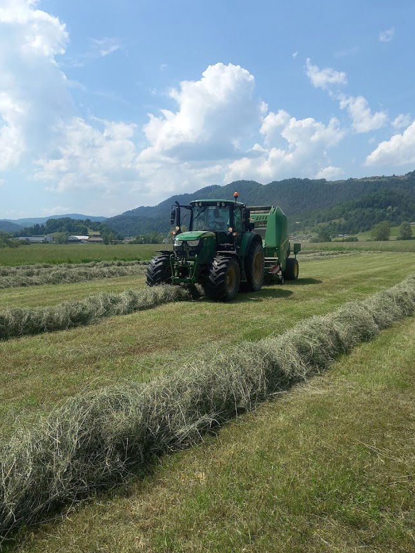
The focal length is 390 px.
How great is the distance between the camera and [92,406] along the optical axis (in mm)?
3076

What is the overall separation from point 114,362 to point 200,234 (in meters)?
4.97

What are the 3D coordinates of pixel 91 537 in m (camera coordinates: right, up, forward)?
(-0.67, -1.52, 2.17)

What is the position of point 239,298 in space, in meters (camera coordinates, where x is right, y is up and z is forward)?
(0.84, -0.59, 10.09)

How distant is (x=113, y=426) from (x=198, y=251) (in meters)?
6.75

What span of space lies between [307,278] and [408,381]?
11.1m

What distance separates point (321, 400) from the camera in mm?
4046

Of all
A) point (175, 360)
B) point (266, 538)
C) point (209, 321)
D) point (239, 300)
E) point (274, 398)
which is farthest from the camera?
point (239, 300)

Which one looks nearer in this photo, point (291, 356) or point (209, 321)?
point (291, 356)

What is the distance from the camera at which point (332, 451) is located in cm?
302

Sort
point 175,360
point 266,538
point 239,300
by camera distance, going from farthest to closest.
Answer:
1. point 239,300
2. point 175,360
3. point 266,538

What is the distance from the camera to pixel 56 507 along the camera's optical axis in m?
2.47

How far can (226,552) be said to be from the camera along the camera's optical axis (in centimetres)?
203

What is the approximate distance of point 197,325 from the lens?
7.12 m

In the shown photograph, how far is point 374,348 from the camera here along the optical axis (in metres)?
5.91

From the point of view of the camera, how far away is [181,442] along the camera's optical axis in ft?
10.6

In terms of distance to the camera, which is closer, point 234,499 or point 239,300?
point 234,499

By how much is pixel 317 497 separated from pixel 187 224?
8.73 m

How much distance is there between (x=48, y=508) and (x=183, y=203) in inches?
393

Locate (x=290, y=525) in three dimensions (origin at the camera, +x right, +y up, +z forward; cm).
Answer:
(49, -147, 224)

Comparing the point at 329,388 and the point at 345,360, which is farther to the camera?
the point at 345,360

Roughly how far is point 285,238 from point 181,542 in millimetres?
12361

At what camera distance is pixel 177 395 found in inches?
140
